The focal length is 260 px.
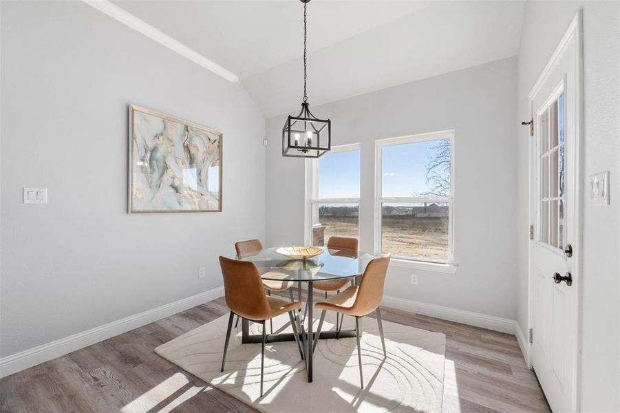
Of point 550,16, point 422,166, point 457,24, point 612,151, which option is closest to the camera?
point 612,151

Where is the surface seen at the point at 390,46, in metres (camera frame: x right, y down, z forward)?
(0.86, -1.70, 2.79)

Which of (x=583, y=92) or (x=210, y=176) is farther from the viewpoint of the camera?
(x=210, y=176)

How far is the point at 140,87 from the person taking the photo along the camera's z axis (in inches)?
106

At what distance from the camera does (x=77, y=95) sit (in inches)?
88.6

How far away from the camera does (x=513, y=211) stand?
2.53 metres

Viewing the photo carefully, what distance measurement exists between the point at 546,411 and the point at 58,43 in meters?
4.34

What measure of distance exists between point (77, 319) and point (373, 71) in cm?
386

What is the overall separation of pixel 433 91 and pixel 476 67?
429 millimetres

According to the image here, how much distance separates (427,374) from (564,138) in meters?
1.76

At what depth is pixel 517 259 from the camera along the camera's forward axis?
8.21 feet

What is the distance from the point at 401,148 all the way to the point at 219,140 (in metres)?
2.35

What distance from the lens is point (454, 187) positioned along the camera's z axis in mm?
2855

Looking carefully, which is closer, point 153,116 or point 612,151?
point 612,151

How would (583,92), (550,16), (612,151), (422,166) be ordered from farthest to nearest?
(422,166) > (550,16) > (583,92) > (612,151)

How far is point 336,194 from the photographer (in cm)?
375

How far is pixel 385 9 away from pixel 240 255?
2727mm

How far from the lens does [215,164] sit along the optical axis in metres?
3.44

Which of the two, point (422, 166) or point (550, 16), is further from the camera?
point (422, 166)

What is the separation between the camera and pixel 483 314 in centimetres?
266

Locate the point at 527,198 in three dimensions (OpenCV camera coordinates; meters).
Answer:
(1.78, -0.06, 2.15)

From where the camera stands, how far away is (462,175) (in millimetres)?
2793

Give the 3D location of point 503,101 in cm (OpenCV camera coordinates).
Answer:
(189, -103, 257)
